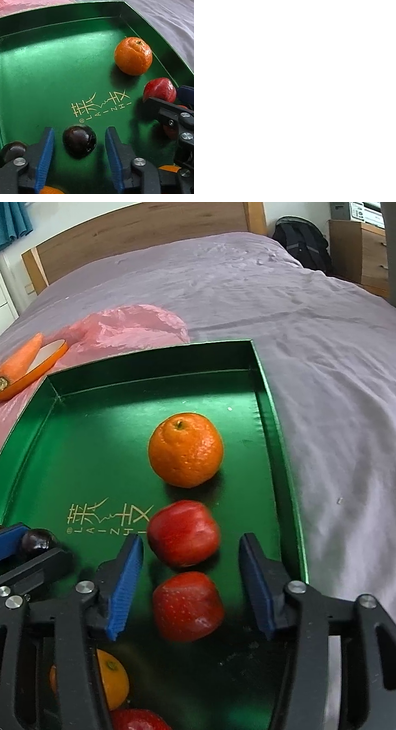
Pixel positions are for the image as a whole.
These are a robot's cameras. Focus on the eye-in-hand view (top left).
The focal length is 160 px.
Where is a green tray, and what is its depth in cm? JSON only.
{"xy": [30, 70], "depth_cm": 17.6}
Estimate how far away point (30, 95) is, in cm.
15.8
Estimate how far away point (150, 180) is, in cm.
6.1
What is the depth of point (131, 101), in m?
0.160
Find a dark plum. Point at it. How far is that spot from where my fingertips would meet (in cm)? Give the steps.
Where the fingertips would meet: at (77, 132), depth ≈ 13.1 cm
Dark plum: at (79, 141), depth ≈ 11.6 cm
Ahead = object depth − fingertip depth = 11.6 − 13.1 = -1.5 cm
Right of the fingertips ≈ 0.1 cm
Down from the fingertips ≈ 0.4 cm
Distance = √(ahead² + right² + down²) = √((-1.5)² + 0.1² + 0.4²) = 1.6 cm
